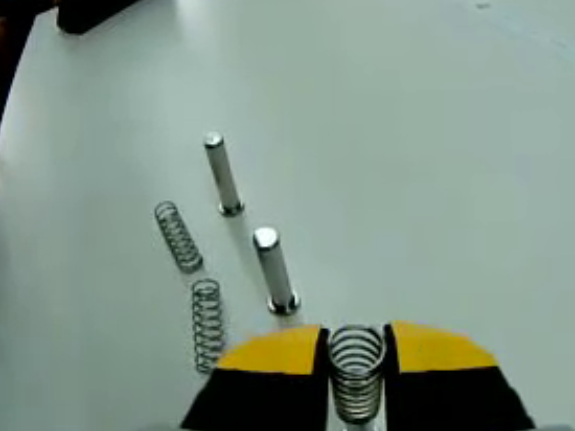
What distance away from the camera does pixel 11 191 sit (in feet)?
1.08

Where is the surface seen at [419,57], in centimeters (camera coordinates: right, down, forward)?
(12.8, -15.3, 39.7)

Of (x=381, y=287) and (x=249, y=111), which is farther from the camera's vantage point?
(x=249, y=111)

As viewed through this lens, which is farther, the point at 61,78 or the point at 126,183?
the point at 61,78

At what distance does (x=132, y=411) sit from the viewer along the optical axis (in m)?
0.20

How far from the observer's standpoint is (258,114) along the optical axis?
362mm

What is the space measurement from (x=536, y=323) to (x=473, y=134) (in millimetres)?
164

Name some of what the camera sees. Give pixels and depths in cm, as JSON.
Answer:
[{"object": "held spring", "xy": [352, 377], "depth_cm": 11.0}]

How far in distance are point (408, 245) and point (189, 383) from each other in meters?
0.14

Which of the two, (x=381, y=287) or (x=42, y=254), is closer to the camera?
(x=381, y=287)

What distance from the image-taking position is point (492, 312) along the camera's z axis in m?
0.21

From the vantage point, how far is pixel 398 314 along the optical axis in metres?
0.22

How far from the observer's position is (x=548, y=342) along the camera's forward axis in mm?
194

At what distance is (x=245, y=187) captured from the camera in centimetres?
30.4

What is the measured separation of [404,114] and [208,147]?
17.2cm

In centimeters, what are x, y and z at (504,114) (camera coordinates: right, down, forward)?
(17.7, -7.8, 32.2)

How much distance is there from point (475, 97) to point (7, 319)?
39.9 centimetres

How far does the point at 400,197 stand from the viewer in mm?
279
